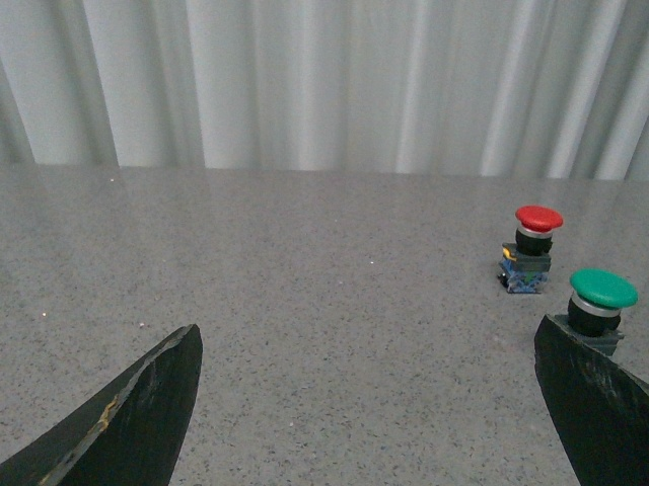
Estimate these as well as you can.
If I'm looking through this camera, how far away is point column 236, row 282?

About 39 cm.

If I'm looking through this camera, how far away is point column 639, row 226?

About 51 cm.

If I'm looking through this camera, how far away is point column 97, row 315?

About 34 cm.

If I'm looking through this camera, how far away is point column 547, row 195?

About 61 cm.

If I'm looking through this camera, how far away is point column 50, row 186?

About 62 cm.

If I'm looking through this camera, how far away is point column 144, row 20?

About 60 cm.

